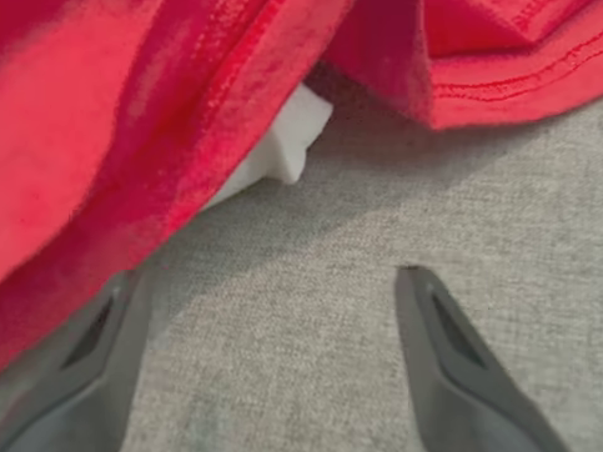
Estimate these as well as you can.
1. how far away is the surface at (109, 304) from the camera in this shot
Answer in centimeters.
9.5 cm.
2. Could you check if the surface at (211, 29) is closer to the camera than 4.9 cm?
No.
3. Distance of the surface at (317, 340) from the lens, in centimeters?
13.1 cm.
